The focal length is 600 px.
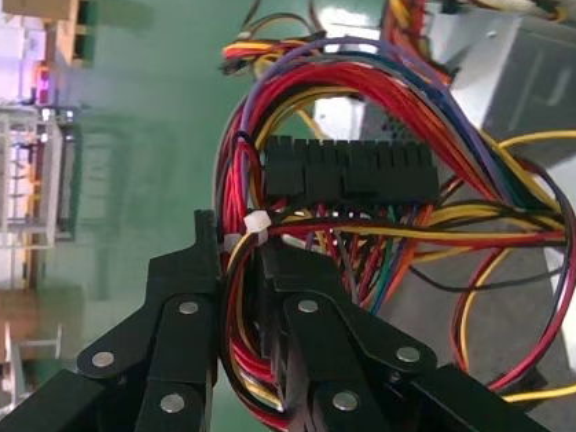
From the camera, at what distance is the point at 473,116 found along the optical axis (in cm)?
34.6

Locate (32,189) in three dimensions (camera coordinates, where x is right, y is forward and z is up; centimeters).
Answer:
(-255.8, 568.9, 27.0)

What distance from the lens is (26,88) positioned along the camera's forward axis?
569.1cm

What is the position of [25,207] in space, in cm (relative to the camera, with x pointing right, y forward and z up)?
(-264.7, 572.1, 9.1)

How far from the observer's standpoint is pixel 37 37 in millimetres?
5607

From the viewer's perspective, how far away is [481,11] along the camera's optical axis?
0.34 m

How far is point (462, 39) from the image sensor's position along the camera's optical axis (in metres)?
0.35

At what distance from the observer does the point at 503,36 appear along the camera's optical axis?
1.089 ft

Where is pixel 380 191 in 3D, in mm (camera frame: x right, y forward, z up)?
(24, 165, 6)

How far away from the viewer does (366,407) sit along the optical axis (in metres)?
0.09

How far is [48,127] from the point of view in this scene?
5.56 m

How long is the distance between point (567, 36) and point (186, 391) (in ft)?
1.05

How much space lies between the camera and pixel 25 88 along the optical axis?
18.665ft
